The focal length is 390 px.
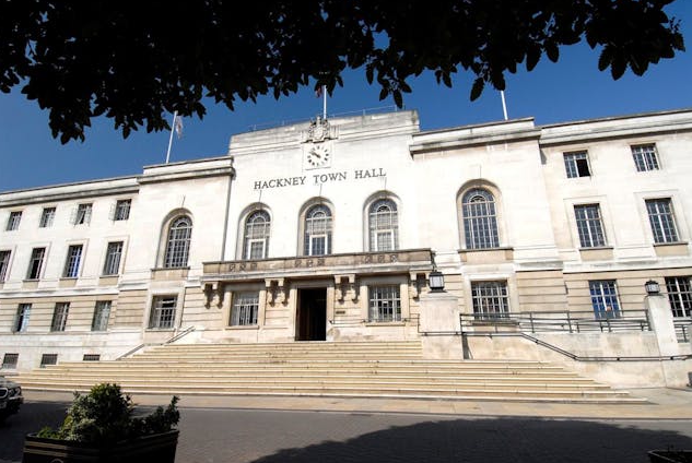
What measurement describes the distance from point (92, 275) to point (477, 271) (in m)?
27.3

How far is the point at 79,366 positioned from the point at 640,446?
22601mm

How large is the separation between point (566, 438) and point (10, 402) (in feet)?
43.0

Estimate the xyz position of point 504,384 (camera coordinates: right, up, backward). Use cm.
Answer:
(535, -518, -1308)

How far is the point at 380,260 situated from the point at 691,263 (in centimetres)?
1646

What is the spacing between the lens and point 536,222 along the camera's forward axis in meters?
22.6

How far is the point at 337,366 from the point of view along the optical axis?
54.5ft

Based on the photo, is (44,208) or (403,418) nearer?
(403,418)

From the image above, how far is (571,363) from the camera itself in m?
15.2

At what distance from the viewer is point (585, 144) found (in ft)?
78.8

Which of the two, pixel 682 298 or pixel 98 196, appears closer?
pixel 682 298

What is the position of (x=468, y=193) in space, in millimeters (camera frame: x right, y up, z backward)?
(7870, 2427, -24906)

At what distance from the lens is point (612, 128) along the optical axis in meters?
23.8

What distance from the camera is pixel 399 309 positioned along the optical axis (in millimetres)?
22679

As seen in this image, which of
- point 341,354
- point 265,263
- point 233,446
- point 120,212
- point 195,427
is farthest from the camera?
point 120,212

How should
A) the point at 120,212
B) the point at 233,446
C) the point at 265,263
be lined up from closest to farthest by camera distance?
the point at 233,446 → the point at 265,263 → the point at 120,212

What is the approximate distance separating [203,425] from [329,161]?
2063cm

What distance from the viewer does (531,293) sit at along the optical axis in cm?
2139

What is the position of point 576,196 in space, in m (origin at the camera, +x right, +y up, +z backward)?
(13.86, 2.14, -23.24)

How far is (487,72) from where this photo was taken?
4.84m

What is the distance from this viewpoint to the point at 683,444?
711 centimetres

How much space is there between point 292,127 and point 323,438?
80.3 ft

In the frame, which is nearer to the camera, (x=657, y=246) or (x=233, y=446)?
(x=233, y=446)
